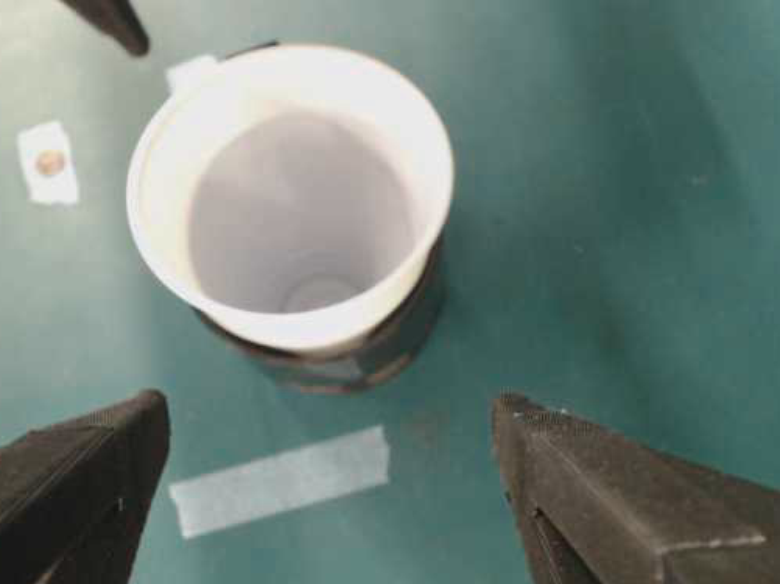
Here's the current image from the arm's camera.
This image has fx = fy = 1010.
What's the distance from my viewpoint to the holder, in m?
It's roughly 0.263 meters from the lens.
Ignore everything else; how wide is the cup, in m?
Something like 0.076 meters.
